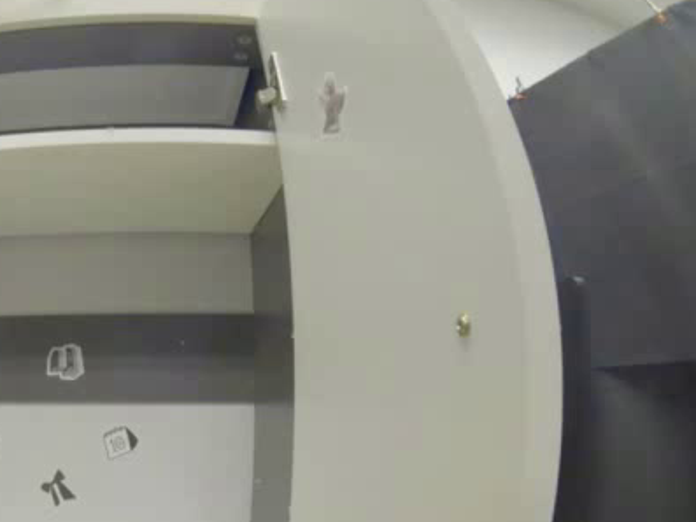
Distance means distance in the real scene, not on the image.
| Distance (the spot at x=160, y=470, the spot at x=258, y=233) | 0.350 m |
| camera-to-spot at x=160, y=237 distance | 0.678 m |
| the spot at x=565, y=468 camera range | 1.044 m |
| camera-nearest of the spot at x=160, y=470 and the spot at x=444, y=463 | the spot at x=444, y=463 |
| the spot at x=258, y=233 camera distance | 0.663 m |
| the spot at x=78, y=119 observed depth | 0.642 m |
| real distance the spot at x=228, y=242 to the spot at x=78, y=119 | 0.260 m |
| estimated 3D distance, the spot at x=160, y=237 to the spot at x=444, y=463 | 0.560 m |
